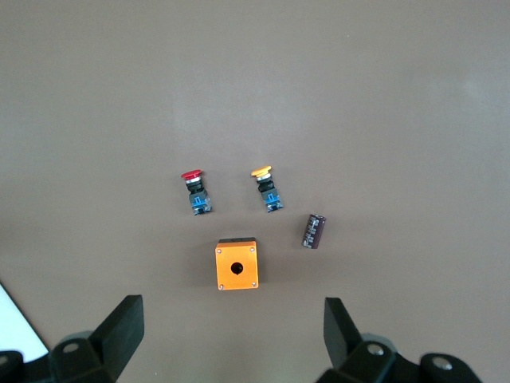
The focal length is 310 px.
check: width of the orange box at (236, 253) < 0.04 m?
no
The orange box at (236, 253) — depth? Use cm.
I'd estimate 54.3 cm.
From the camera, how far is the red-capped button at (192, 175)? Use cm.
Roughly 55.4 cm.
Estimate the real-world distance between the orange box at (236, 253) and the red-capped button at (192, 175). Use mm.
It comes to 160 mm.
